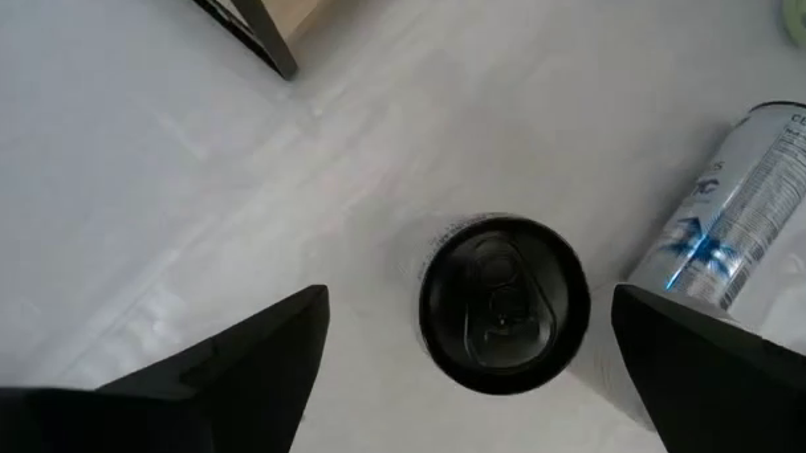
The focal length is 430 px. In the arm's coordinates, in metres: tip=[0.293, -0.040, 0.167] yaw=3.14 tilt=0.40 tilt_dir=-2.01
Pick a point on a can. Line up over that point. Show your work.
Can: pixel (721, 229)
Going straight down, the gripper lands at: (449, 292)
Error right in the image ≈ 0.192 m
Error up in the image ≈ 0.019 m
Image right, in the arm's axes = (cos(yaw), sin(yaw)) = (cos(3.14), sin(3.14)) = (-1.000, 0.002)
Image up, in the arm's axes = (-sin(yaw), cos(yaw)) = (-0.002, -1.000)
Move = error right * image right + error up * image up = 0.192 * (-1.000, 0.002) + 0.019 * (-0.002, -1.000) = (-0.192, -0.019) m
Goal = tip + move = (0.293, -0.040) + (-0.192, -0.019) = (0.101, -0.059) m
Distance to move = sqrt((-0.192)^2 + (-0.019)^2) = 0.193 m
Lined up already (within 0.02 m)? 0.193 >= 0.02, so no
